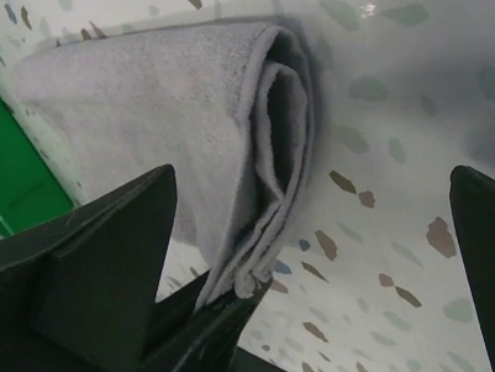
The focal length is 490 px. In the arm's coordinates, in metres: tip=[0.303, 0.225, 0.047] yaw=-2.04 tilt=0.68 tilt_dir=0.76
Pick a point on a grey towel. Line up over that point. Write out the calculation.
Grey towel: pixel (210, 100)
Going straight down, the gripper lands at: (379, 116)
Error right in the picture: about -0.067 m
Error up in the picture: about -0.011 m, after correcting for the viewing angle (in raw pixels, the point is above the landing spot)
Picture right, in the arm's axes = (cos(yaw), sin(yaw)) = (cos(-2.04), sin(-2.04)) = (-0.452, -0.892)
Picture up, in the arm's axes = (-sin(yaw), cos(yaw)) = (0.892, -0.452)
Move = error right * picture right + error up * picture up = -0.067 * (-0.452, -0.892) + (-0.011) * (0.892, -0.452) = (0.020, 0.065) m
Target = tip + move = (0.303, 0.225) + (0.020, 0.065) = (0.323, 0.290) m
Length of the move = sqrt(0.020^2 + 0.065^2) = 0.068 m
Lined up before the move (within 0.02 m)? 0.068 >= 0.02, so no
